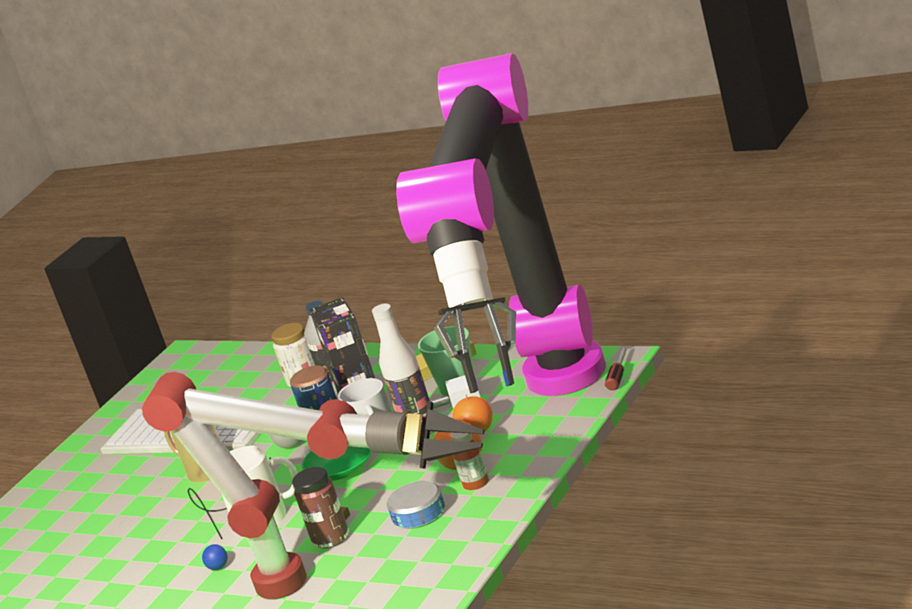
From the lens, the bottle seen at column 470, row 465 is about 2.98 metres away.
Between the box seen at column 341, row 343 and the surface at column 854, row 392, the lens is nearest to the box seen at column 341, row 343.
From the lens, the ball seen at column 214, row 557 is about 2.97 metres away.
From the camera's viewpoint, the closer of the surface at column 42, row 283 and the can seen at column 415, row 504 is the can seen at column 415, row 504.
Measured from the camera, the surface at column 336, row 437 is 2.79 metres away.
The surface at column 425, row 210 has a depth from the camera of 2.77 metres.
